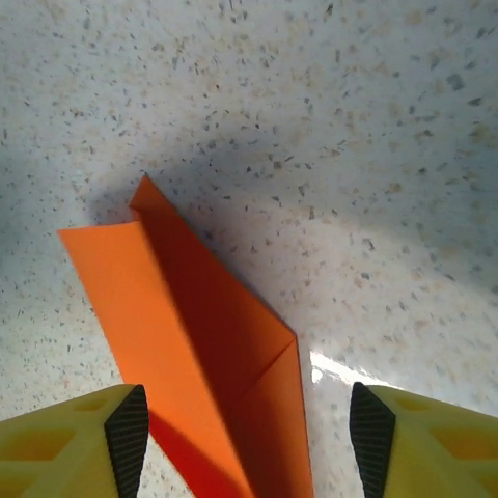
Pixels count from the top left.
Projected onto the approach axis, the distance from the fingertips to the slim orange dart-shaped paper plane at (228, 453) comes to 1.0 inches.
